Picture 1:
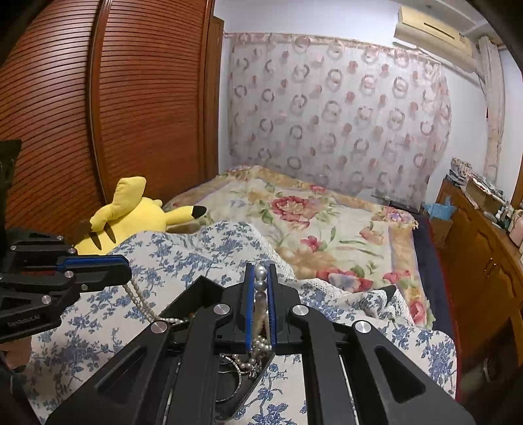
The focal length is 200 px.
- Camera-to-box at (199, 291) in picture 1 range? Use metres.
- 0.248 meters
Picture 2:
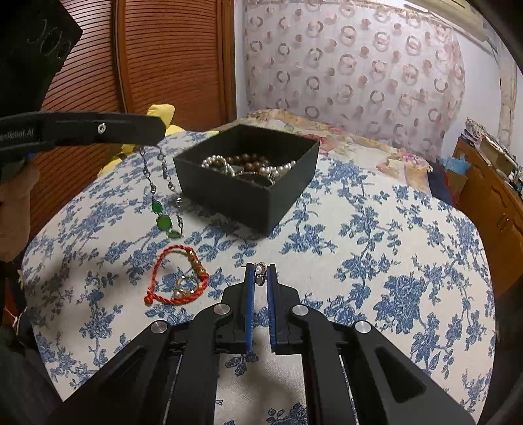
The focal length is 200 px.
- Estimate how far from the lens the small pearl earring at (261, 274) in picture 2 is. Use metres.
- 0.123 meters
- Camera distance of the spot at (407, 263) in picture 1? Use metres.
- 0.733 meters
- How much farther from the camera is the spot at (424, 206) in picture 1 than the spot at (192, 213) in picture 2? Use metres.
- 1.164 meters
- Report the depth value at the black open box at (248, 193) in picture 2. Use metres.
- 0.173 meters
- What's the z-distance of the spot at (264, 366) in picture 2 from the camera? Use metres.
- 0.113 meters
